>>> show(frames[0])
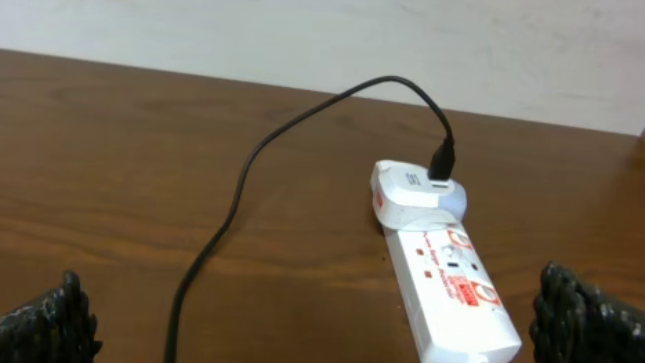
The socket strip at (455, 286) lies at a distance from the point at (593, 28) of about 0.47 m.
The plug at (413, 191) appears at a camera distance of 0.35 m.
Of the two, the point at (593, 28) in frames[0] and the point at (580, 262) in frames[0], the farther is the point at (593, 28) in frames[0].
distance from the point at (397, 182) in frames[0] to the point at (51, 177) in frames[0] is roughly 0.29 m
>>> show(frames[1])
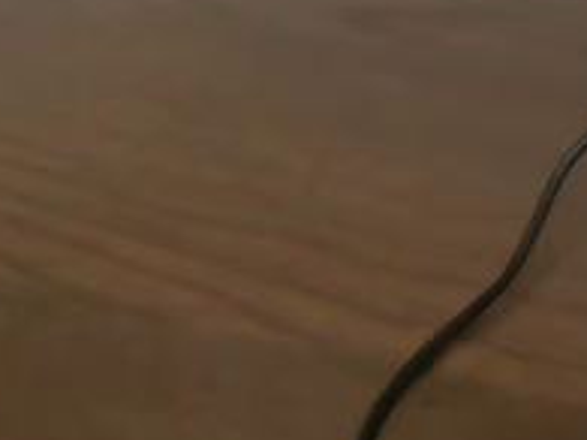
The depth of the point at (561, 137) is 0.45 m.
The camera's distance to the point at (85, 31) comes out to 0.50 m.
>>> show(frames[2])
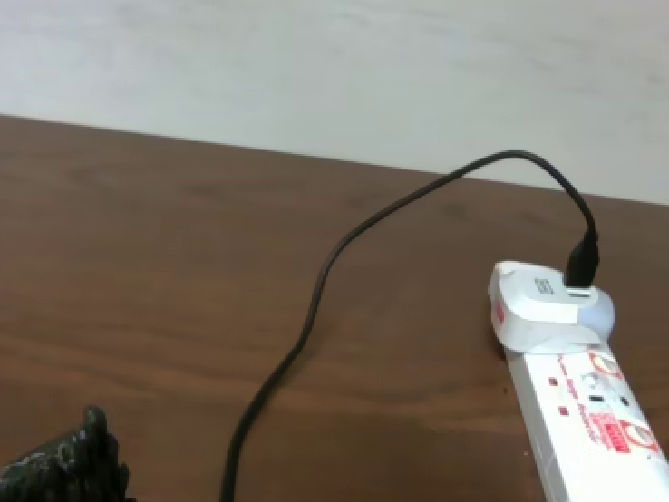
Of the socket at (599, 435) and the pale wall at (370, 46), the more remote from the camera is the pale wall.
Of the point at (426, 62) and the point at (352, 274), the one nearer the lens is the point at (352, 274).
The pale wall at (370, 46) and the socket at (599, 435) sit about 0.41 m from each other.
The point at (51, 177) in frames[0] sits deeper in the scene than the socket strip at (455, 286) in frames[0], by 0.06 m.
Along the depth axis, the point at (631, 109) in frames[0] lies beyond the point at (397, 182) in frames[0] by 0.31 m.
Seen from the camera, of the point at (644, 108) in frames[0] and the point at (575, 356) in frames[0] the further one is the point at (644, 108) in frames[0].
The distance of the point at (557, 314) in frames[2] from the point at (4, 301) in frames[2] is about 0.34 m.
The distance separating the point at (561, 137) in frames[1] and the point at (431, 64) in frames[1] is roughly 0.08 m.
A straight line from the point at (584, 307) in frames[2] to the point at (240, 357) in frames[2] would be 0.20 m long.
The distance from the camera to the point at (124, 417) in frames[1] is 0.31 m.
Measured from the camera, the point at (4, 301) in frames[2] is 0.39 m away.
